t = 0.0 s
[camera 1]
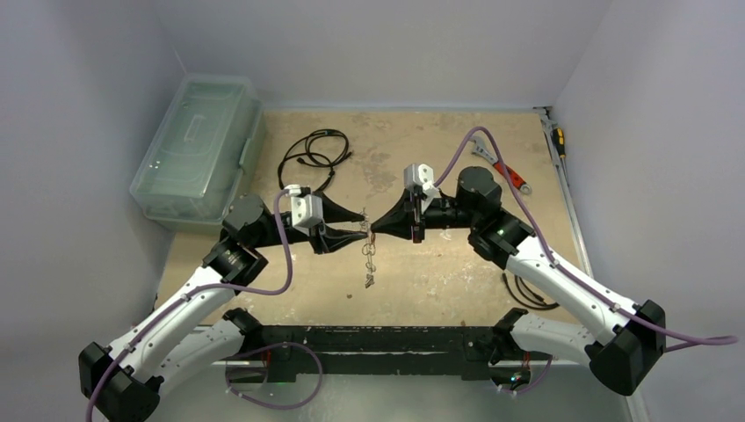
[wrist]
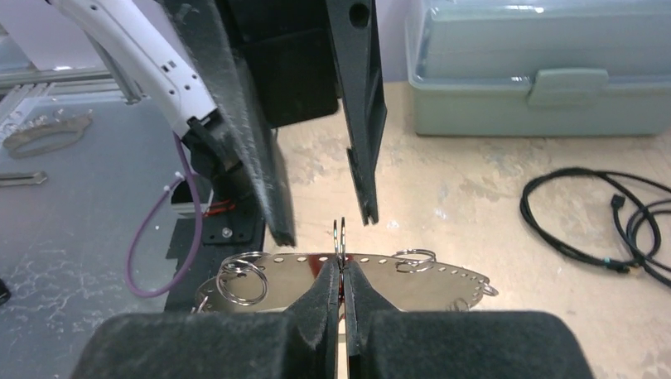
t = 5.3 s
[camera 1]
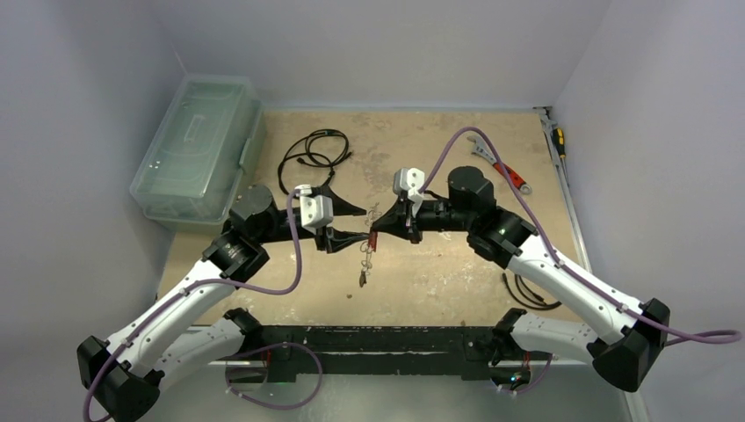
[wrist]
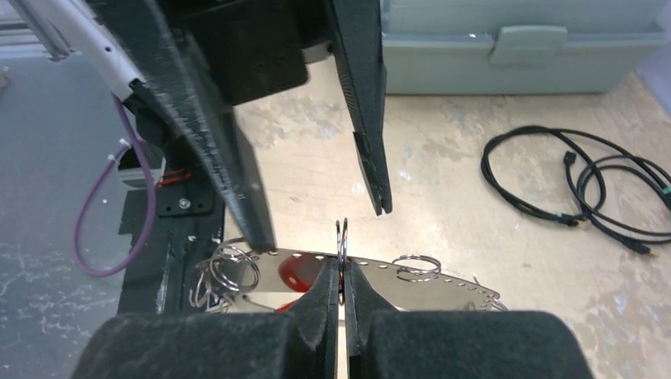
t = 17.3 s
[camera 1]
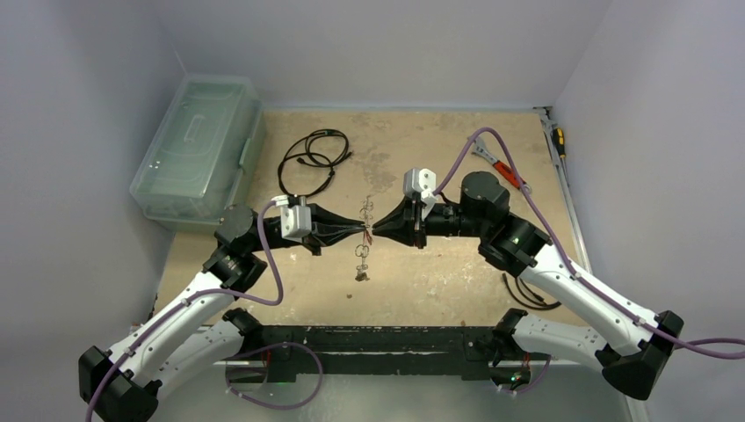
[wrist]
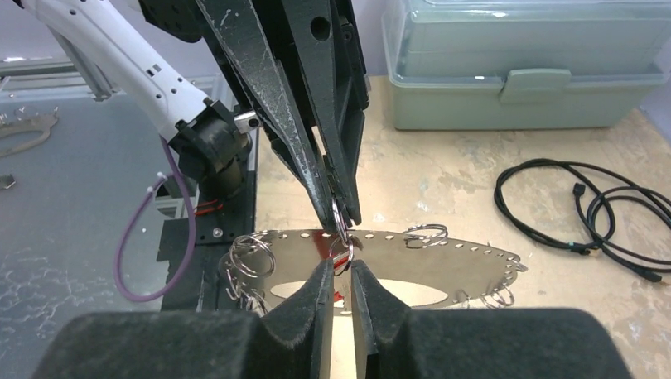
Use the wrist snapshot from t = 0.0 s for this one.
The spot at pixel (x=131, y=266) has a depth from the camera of 19.2 in.
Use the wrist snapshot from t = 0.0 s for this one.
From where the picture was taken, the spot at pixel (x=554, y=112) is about 20.8 in away.
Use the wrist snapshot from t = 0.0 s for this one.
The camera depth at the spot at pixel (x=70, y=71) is 32.6 in.
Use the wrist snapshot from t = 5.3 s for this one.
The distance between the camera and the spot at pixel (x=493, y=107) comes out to 22.7 in.
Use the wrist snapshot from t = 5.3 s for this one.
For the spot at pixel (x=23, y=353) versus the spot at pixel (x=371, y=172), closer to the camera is the spot at pixel (x=371, y=172).
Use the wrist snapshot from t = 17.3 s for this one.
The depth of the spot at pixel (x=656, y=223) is 19.8 in.
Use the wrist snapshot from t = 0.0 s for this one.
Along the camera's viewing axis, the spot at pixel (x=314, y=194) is 21.5 in out.
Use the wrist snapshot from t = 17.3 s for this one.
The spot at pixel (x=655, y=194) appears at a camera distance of 20.3 in.
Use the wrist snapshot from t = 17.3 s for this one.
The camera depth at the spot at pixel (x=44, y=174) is 23.4 in.
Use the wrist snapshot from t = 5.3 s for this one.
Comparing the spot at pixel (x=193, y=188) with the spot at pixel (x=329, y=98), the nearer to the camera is the spot at pixel (x=193, y=188).
